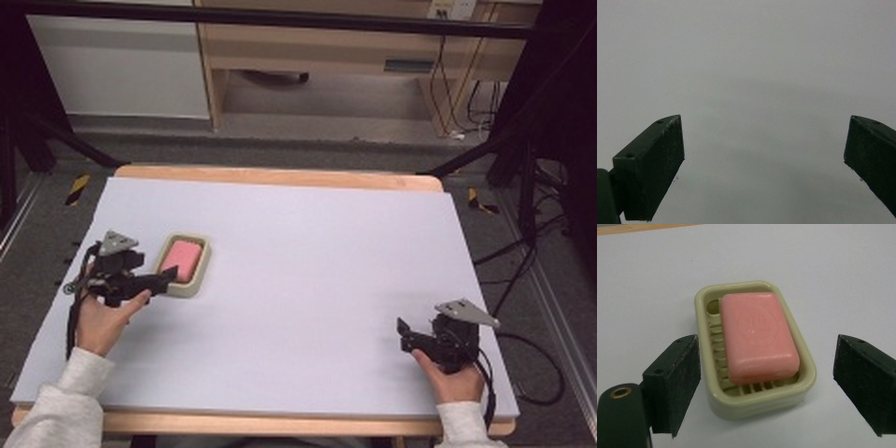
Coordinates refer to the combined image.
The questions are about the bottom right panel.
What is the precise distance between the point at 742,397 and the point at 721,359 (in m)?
0.04

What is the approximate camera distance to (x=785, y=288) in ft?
0.83

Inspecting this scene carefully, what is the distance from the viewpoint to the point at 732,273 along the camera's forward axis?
261mm

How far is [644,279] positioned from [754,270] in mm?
137

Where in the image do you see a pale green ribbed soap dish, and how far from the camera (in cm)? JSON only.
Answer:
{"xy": [707, 302], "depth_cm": 19.7}

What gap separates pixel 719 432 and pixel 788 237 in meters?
0.30

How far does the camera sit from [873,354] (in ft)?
0.26

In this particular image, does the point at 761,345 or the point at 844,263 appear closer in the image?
the point at 761,345

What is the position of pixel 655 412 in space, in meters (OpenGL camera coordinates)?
(-0.032, -0.027, -0.070)

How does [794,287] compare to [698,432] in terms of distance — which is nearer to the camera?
[698,432]

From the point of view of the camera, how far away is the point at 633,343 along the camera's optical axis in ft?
0.63

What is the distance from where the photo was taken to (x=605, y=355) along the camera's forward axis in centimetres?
18.1

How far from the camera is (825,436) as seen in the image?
0.518ft

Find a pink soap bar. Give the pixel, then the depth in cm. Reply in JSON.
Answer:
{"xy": [757, 334], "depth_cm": 15.2}

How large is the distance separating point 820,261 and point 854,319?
10.9 cm

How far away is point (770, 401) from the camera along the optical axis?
143mm

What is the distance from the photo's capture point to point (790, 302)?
0.24m

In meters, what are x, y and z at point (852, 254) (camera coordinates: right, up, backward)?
(0.164, 0.126, -0.312)

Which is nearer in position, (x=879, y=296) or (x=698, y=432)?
(x=698, y=432)
